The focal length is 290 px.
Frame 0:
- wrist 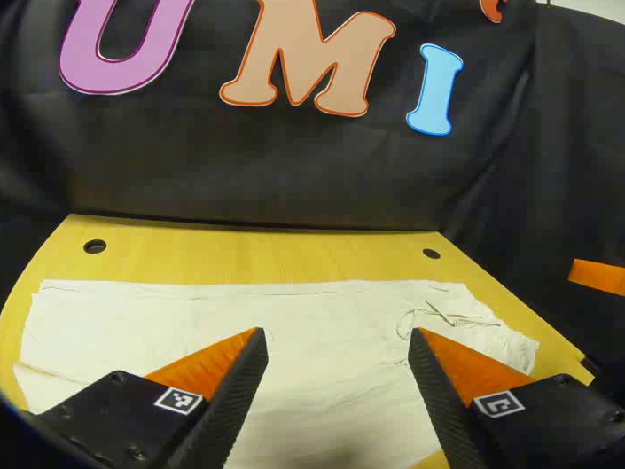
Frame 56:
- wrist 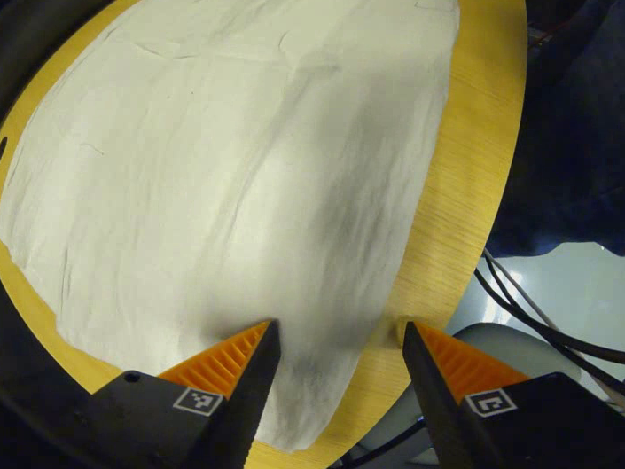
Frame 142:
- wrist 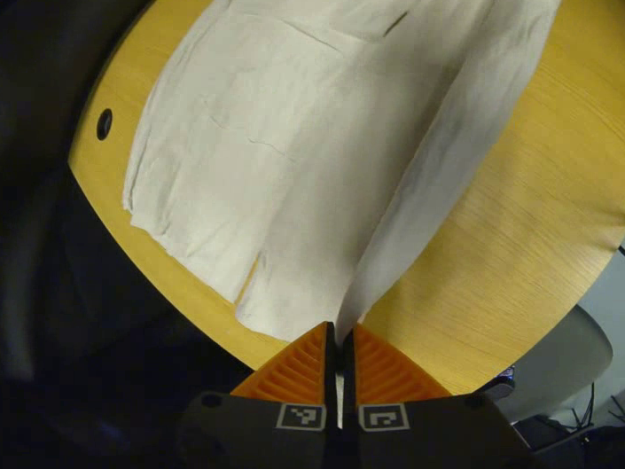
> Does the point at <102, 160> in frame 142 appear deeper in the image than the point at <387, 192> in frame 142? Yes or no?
Yes
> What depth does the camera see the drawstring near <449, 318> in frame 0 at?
49.7 cm, roughly.
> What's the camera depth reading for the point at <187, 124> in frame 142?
24.8 cm.
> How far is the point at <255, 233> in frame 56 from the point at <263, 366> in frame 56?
About 7.9 cm.
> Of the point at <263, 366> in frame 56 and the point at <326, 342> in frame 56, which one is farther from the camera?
I'd go with the point at <326, 342> in frame 56.
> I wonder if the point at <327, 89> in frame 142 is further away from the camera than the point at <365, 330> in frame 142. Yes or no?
Yes
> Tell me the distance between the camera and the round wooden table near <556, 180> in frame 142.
Looks like 14.2 cm.
